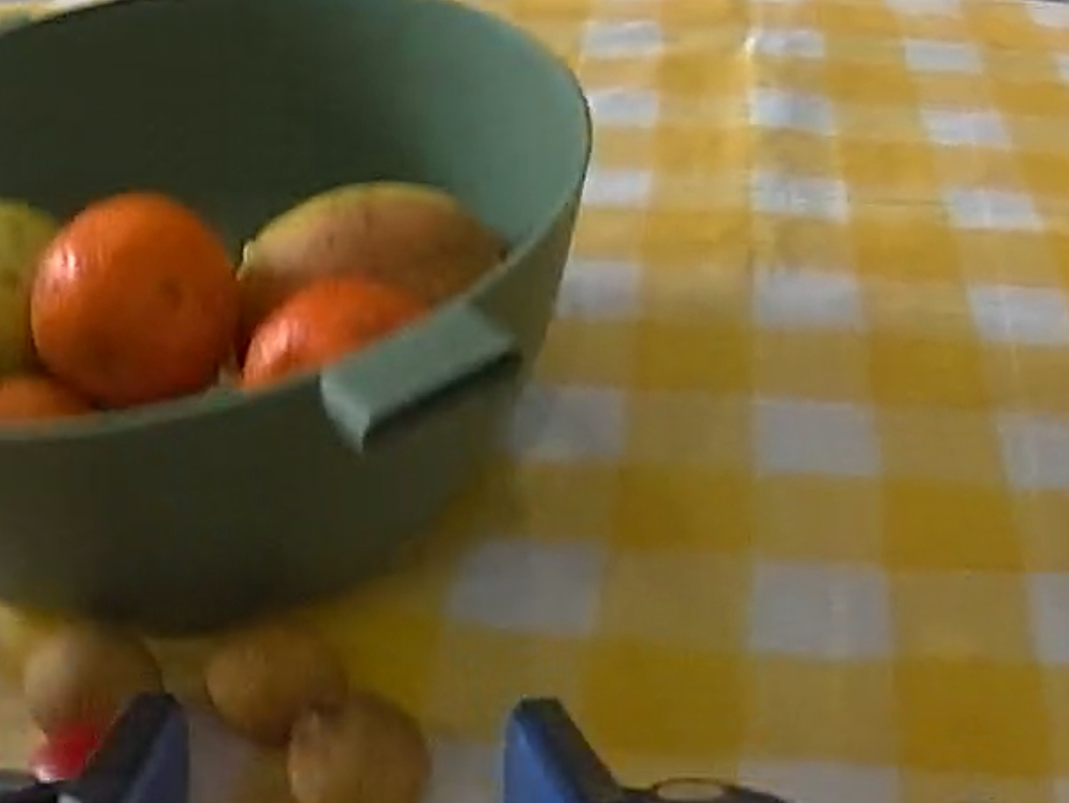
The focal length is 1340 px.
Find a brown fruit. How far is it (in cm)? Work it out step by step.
Location: (356, 766)
Edges: (290, 735), (423, 792)
Size in pixels = sqrt((423 - 290)^2 + (792 - 735)^2) = 145 px
Actual size: about 2.6 cm
Depth = focal length * actual size / size in pixels = 1340 * 2.6 / 145 = 24.0 cm
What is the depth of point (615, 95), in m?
0.449
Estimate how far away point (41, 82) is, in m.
0.354
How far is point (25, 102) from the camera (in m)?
0.353
